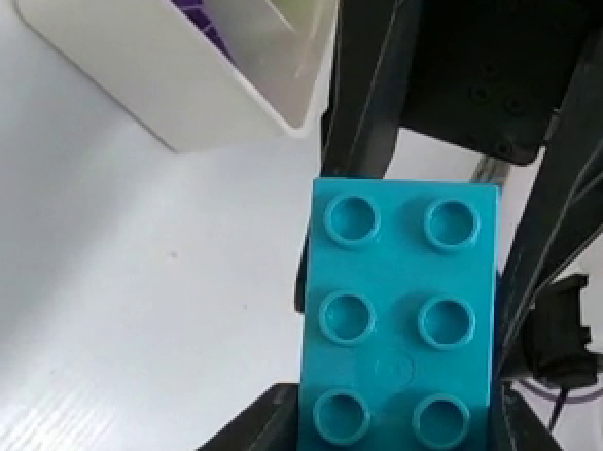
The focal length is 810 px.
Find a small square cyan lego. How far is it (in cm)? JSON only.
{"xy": [400, 268], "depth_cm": 13.1}
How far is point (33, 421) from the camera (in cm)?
38.4
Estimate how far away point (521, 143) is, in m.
0.226
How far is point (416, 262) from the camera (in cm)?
13.1
